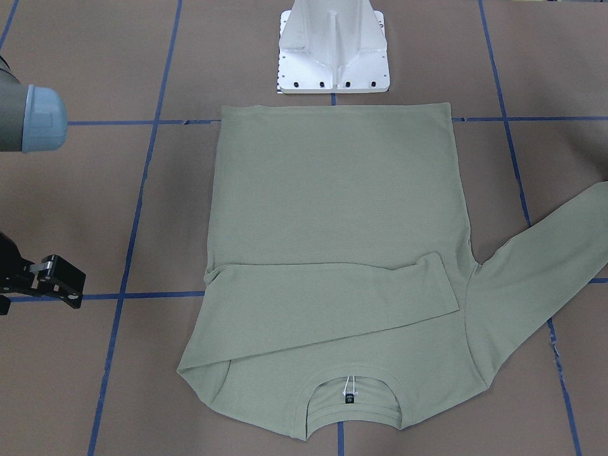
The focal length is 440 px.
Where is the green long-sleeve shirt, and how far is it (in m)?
(348, 288), 0.833 m
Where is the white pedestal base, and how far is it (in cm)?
(325, 45), 97.7 cm
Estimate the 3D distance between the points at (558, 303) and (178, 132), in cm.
87.0
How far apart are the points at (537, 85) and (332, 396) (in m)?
0.862
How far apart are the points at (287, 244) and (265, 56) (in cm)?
50.5
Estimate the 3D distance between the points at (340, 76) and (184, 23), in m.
0.441
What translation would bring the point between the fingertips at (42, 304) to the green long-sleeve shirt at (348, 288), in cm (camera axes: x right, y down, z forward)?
39.5, 1.2, 25.3
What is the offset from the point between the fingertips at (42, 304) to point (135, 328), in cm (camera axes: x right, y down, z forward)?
1.6, 7.7, 20.4
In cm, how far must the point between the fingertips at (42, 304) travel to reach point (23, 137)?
22.9
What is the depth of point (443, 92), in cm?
105.4
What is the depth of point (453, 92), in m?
1.058
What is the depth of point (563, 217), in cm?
92.0
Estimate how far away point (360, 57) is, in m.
1.061
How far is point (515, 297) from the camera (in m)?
0.842
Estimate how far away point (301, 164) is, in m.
0.949
